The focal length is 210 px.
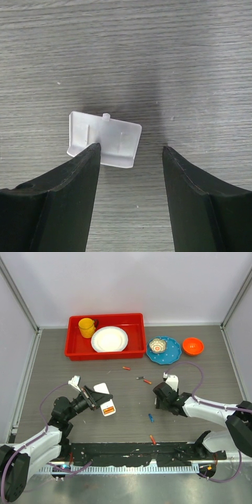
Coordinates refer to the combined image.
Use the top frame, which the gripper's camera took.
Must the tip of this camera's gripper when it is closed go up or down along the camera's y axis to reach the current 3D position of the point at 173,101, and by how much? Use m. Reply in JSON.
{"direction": "up", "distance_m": 0.035}

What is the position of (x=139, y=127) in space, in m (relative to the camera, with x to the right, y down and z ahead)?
(0.009, 0.001, 0.144)

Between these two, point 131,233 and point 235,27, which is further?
point 131,233

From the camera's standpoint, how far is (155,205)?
161mm

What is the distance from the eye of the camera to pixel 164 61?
137 millimetres

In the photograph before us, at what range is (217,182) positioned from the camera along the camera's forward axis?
81 millimetres

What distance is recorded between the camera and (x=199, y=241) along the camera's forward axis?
70 mm

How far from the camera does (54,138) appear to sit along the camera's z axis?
15.4cm

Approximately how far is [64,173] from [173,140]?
0.277 ft

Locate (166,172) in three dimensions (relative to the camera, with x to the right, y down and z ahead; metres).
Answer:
(0.025, 0.029, 0.128)

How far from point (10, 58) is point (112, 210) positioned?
135 millimetres

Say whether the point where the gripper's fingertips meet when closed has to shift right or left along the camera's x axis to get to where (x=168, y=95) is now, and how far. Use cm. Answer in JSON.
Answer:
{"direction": "right", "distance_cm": 2.6}

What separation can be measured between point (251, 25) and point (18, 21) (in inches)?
6.01

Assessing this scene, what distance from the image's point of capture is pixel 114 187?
0.160m

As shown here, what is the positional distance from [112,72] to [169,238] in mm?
139

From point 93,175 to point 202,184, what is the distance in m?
0.068

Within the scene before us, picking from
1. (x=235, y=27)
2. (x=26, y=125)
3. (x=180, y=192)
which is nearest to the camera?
(x=180, y=192)

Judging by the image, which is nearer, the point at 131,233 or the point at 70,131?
the point at 70,131

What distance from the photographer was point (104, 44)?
5.39 inches

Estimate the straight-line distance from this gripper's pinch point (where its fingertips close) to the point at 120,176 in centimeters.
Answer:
2.3

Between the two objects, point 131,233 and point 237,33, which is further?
point 131,233

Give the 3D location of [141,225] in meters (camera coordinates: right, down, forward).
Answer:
(0.013, 0.081, 0.166)

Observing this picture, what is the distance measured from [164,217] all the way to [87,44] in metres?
0.141

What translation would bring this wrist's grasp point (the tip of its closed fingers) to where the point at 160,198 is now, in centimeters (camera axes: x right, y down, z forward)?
(2.3, 3.9, 1.0)

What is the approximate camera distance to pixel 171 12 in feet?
0.426

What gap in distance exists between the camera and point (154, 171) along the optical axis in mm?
155

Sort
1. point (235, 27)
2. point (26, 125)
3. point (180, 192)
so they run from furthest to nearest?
point (26, 125) → point (235, 27) → point (180, 192)
